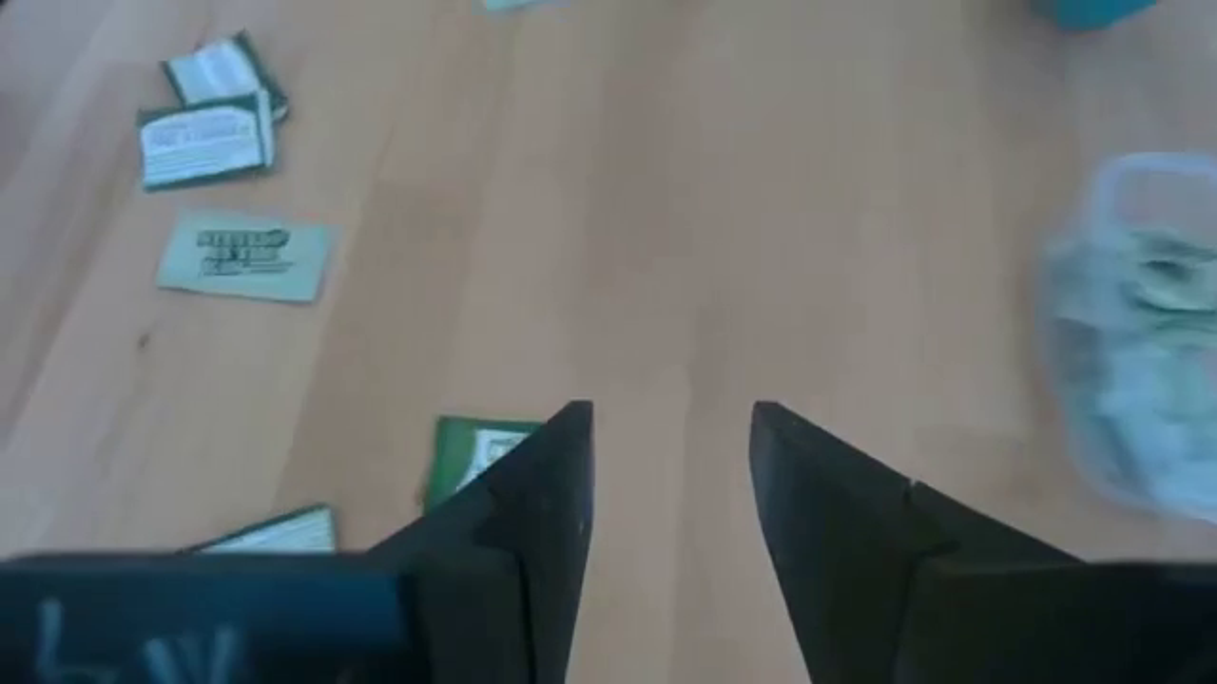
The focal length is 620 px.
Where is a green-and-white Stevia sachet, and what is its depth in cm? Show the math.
Location: (221, 73)
Edge pixels: (201, 102), (266, 66)
Size in the image = √((266 − 201)² + (102 − 66)²) = 74 px
Physical size ≈ 3.2 cm
Depth = focal length × physical size / size in the image = 620 × 3.2 / 74 = 26.8 cm
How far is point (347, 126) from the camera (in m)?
0.270
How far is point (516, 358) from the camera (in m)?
0.237
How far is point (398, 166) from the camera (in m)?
0.265
